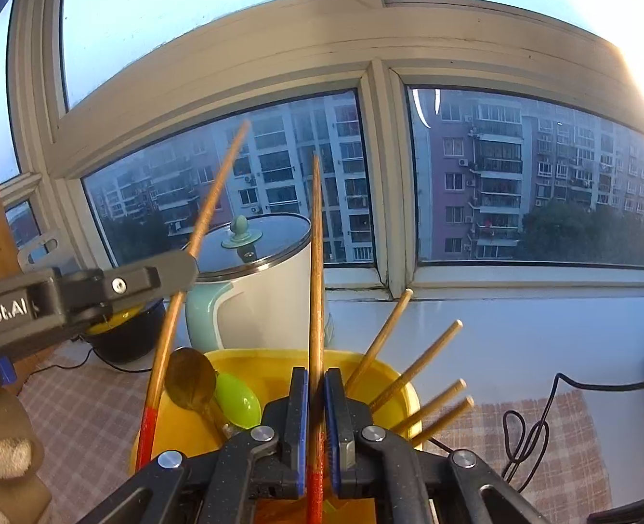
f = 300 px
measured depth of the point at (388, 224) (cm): 41.4
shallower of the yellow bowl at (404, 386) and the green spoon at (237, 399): yellow bowl
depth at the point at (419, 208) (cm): 42.7
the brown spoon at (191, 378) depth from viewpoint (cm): 14.1
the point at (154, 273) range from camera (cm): 10.1
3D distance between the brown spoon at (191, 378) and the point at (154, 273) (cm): 7.2
